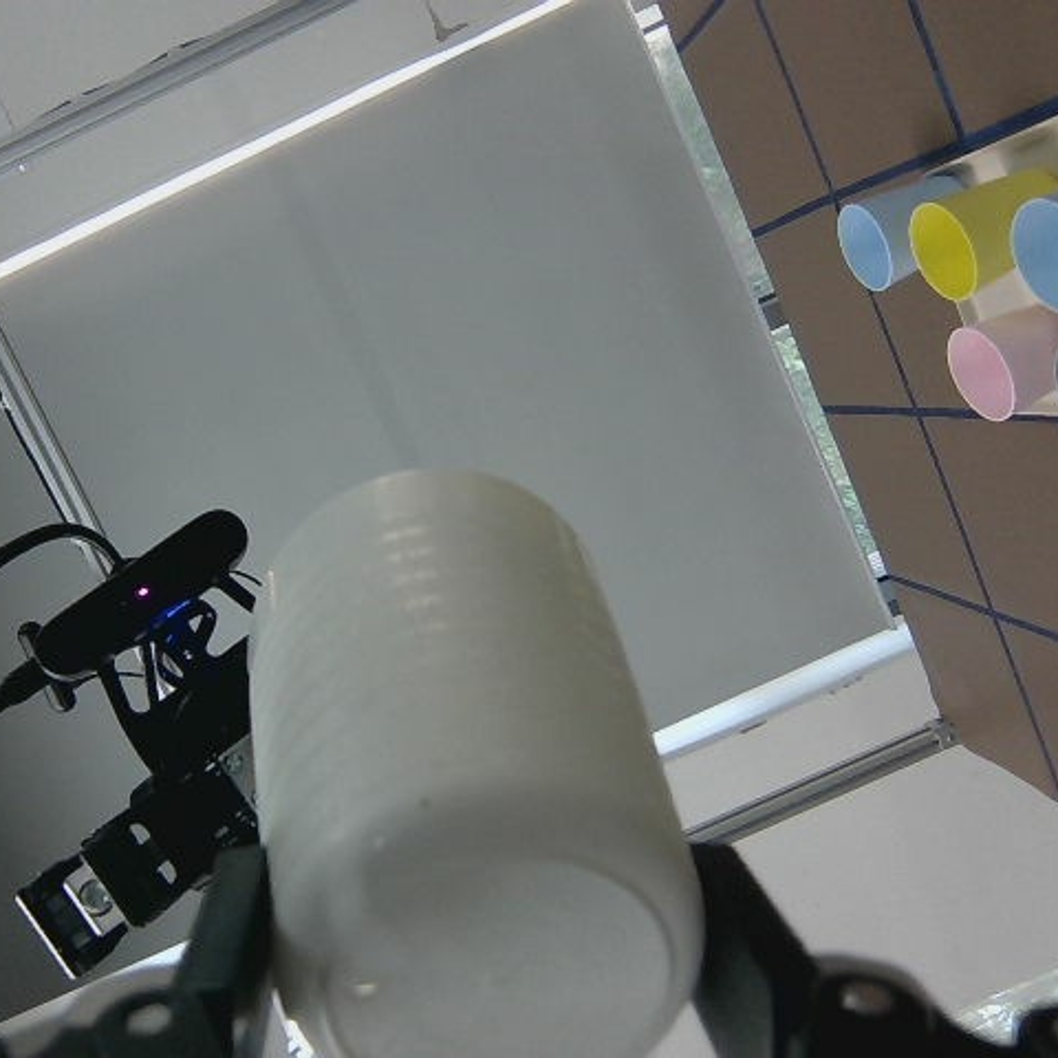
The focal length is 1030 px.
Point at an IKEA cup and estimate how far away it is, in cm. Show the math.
Pixel: (962, 252)
Edge pixels: (976, 186), (1004, 271)
Size in pixels = √((1004 − 976)² + (271 − 186)²) = 89 px
Physical size ≈ 6.5 cm
Depth = focal length × physical size / size in pixels = 1030 × 6.5 / 89 = 75.2 cm
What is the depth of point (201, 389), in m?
2.30
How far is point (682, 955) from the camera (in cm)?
12.9
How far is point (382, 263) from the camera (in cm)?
225.8
